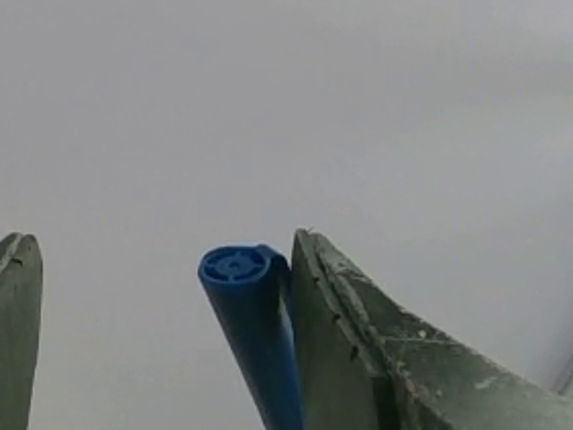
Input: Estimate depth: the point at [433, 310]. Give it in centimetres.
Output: 84.0 cm
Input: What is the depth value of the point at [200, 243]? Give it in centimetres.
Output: 80.3 cm
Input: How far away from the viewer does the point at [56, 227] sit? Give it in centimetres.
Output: 78.3 cm
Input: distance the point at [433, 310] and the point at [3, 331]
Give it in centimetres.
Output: 74.9 cm
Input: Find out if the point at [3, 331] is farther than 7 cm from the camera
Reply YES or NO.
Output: YES
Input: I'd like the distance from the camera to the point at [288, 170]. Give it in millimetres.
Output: 810 mm
